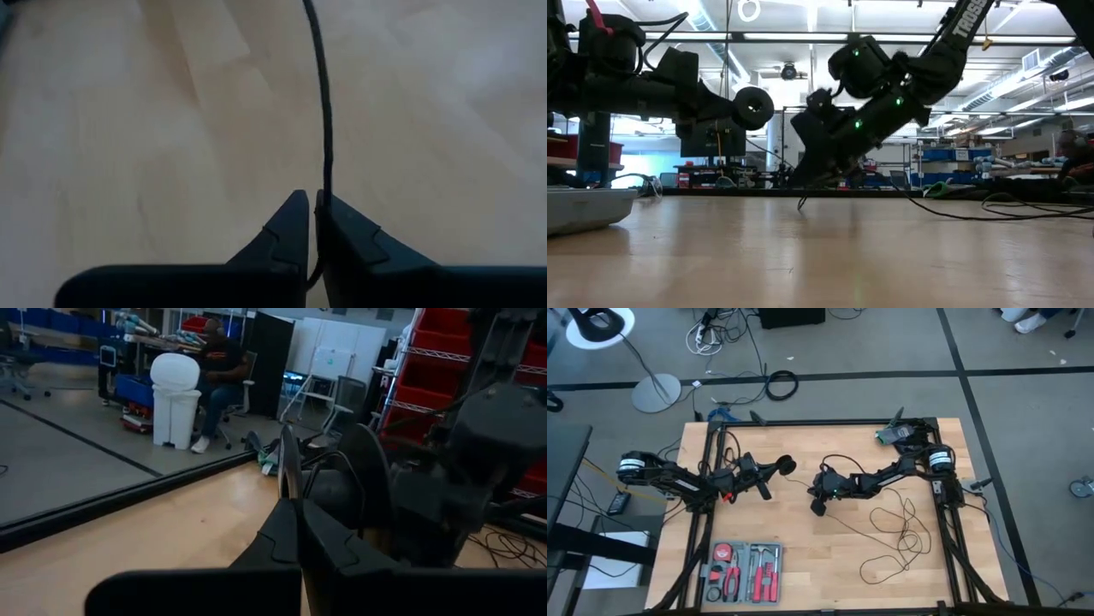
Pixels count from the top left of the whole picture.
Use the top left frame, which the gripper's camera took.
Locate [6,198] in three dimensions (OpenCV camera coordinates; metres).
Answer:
(-0.149, 0.025, 0.172)

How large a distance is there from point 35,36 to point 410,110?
31.9 cm

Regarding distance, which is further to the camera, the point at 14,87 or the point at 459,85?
the point at 14,87

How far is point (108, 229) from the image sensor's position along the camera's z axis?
0.488ft

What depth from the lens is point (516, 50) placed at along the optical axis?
0.536ft

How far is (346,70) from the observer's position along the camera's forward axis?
179 millimetres

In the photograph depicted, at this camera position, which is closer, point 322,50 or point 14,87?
point 322,50

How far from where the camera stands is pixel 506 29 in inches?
6.84

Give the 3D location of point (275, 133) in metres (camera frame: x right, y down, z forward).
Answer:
(0.001, -0.011, 0.162)

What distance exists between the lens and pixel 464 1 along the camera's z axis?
195 mm

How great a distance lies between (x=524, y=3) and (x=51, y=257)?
0.303 m

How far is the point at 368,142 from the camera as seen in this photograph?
149 millimetres

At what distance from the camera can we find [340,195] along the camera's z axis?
0.445 feet

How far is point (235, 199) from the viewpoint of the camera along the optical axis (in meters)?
0.145

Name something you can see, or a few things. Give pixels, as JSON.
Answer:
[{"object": "thin black wire", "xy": [325, 105]}]

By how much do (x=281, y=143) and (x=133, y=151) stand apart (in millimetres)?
86

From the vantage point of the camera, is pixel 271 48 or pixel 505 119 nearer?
pixel 505 119

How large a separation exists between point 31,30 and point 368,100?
311 mm
